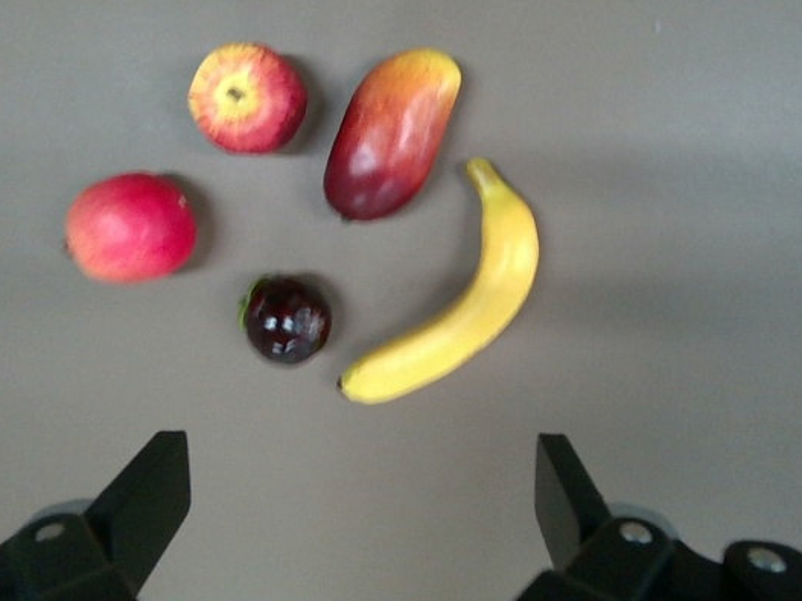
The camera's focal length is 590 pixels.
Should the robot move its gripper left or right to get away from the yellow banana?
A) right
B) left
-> B)
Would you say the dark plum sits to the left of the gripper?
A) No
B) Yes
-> B)
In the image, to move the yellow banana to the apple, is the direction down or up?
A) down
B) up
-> B)
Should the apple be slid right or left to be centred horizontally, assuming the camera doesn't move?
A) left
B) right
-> B)
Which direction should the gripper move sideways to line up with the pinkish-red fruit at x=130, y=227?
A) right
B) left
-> B)
